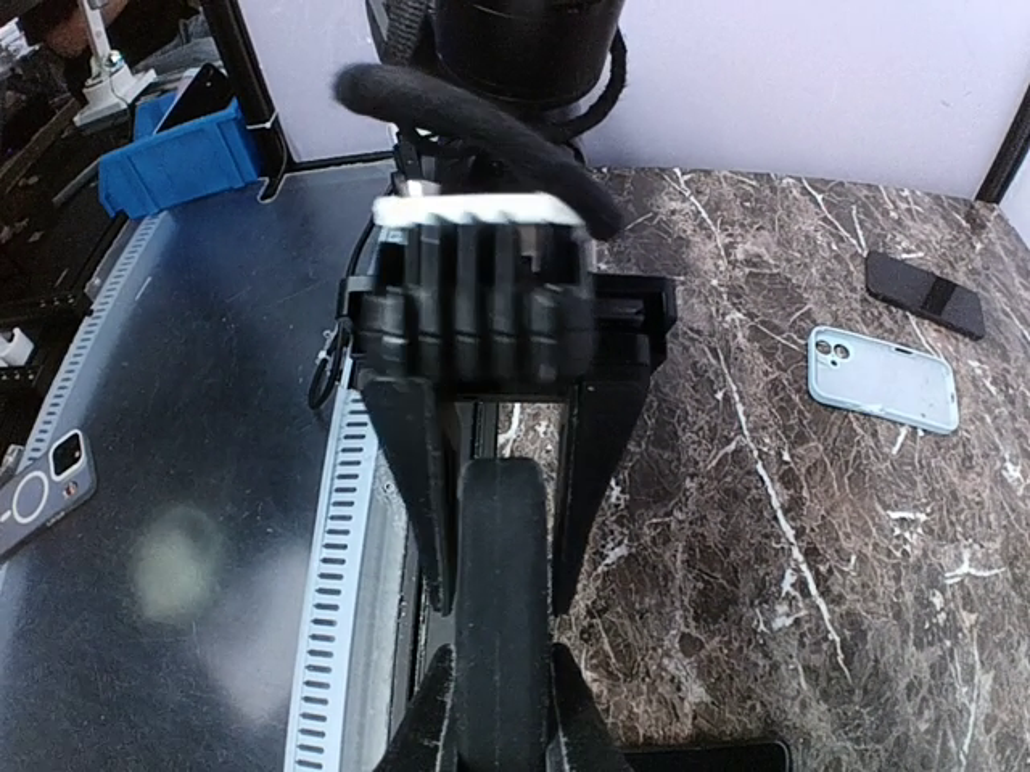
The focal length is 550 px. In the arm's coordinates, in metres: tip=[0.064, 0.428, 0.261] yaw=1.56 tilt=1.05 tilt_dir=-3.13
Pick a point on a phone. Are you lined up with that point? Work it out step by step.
Phone: at (860, 373)
Where the gripper would land if lowered straight down: (502, 667)
Error right in the picture ≈ 0.294 m
Error up in the picture ≈ 0.227 m
Picture right, in the arm's axes = (cos(yaw), sin(yaw)) = (cos(1.56), sin(1.56)) = (0.011, 1.000)
Picture up, in the arm's axes = (-sin(yaw), cos(yaw)) = (-1.000, 0.011)
Move = error right × picture right + error up × picture up = 0.294 × (0.011, 1.000) + 0.227 × (-1.000, 0.011) = (-0.224, 0.296) m
Target = tip + move = (0.064, 0.428) + (-0.224, 0.296) = (-0.160, 0.724) m
Length of the move = √((-0.224)² + 0.296²) = 0.371 m
Lined up (within 0.02 m)? 0.371 ≥ 0.02, so no
